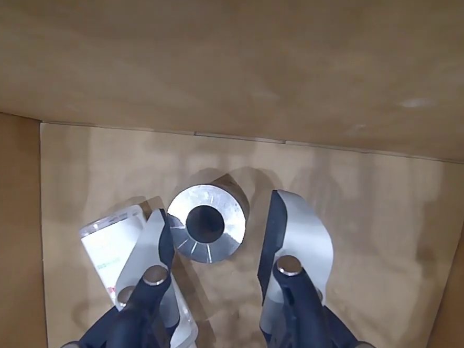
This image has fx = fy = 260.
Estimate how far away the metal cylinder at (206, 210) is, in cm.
11.7
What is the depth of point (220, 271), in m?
0.18
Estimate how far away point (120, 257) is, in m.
0.15
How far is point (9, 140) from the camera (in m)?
0.17
